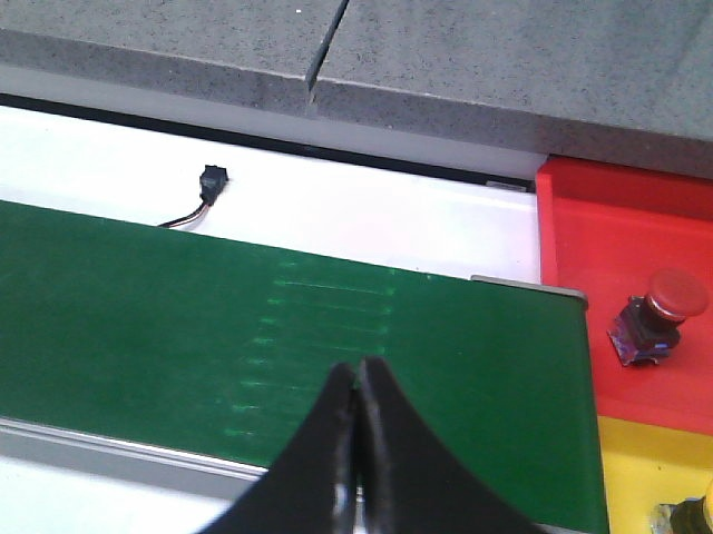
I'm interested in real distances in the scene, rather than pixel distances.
Straight-line distance, the spot at pixel <499, 300> to the spot at pixel <111, 314>?
247 mm
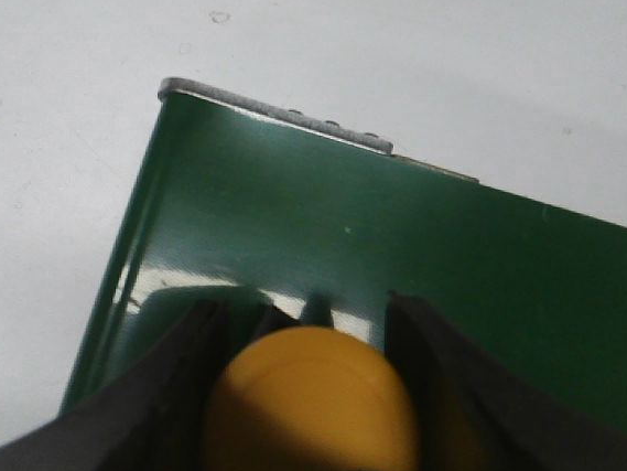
Straight-line distance, the spot at pixel <93, 382> to the spot at pixel <626, 94>?
283 mm
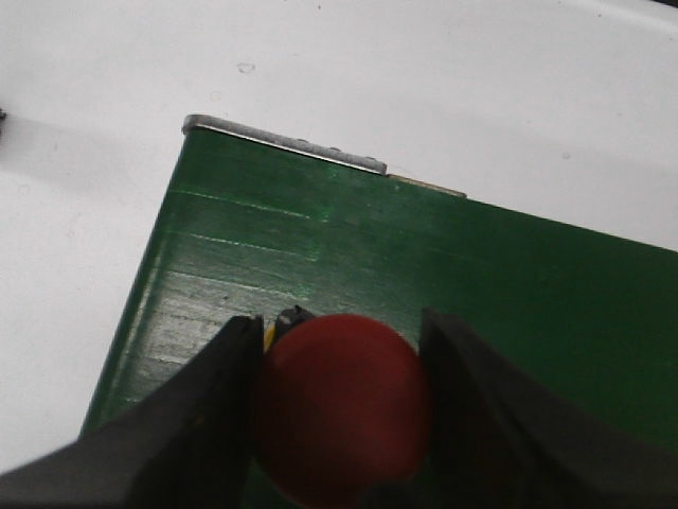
Straight-line distance, the spot at pixel <67, 273> to the spot at pixel <279, 175>?
126 mm
